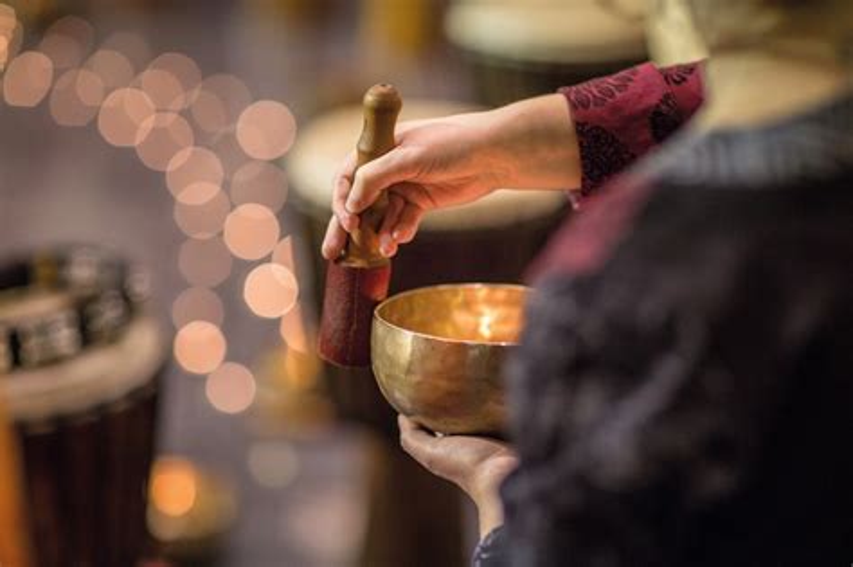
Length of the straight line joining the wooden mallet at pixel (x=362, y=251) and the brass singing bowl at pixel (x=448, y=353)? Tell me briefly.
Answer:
About 13 cm.
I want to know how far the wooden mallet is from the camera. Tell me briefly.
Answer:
Approximately 162 cm.
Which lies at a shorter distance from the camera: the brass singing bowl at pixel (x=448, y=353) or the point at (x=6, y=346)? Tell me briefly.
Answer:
That would be the brass singing bowl at pixel (x=448, y=353).
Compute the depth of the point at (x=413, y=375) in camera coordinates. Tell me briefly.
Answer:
Depth: 154 cm.
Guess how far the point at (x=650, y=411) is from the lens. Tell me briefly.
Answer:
123 cm, roughly.
